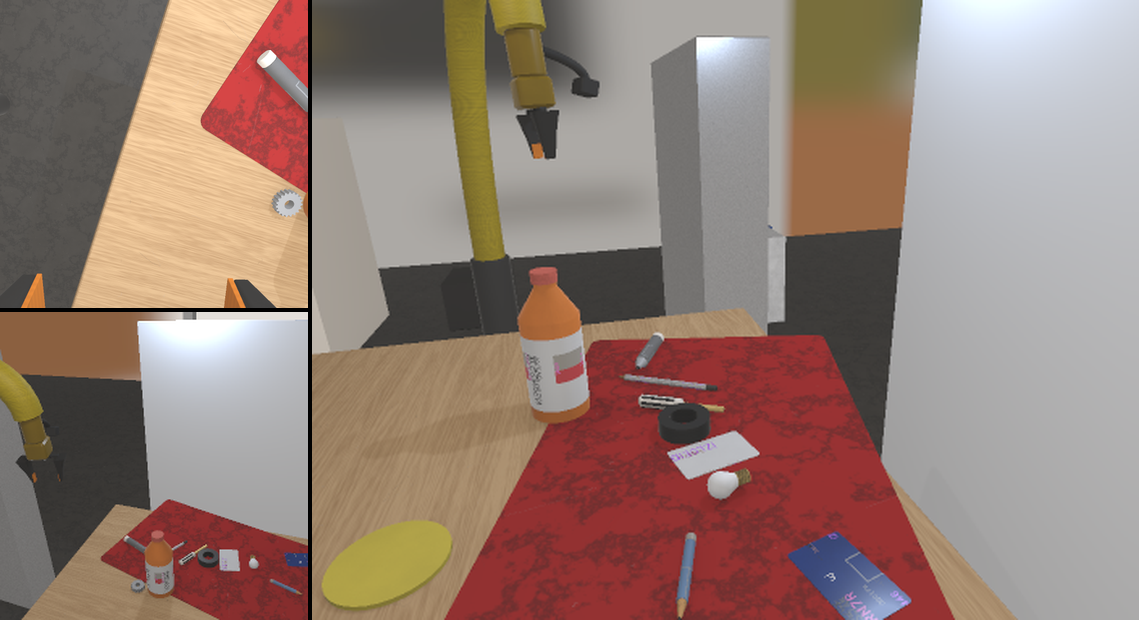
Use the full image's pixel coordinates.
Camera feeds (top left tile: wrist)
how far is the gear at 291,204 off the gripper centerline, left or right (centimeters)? right: 21.3 cm
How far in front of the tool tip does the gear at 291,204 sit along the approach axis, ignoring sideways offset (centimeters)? roughly 28.0 cm
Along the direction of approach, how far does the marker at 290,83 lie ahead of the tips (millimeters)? roughly 273 mm
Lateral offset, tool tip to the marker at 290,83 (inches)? right: 7.1 in
